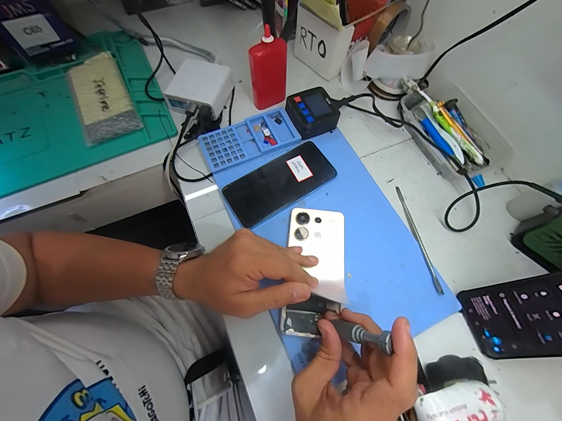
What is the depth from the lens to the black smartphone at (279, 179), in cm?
35.7
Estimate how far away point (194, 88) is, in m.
0.397
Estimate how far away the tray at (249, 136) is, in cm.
39.2
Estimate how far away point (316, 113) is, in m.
0.385
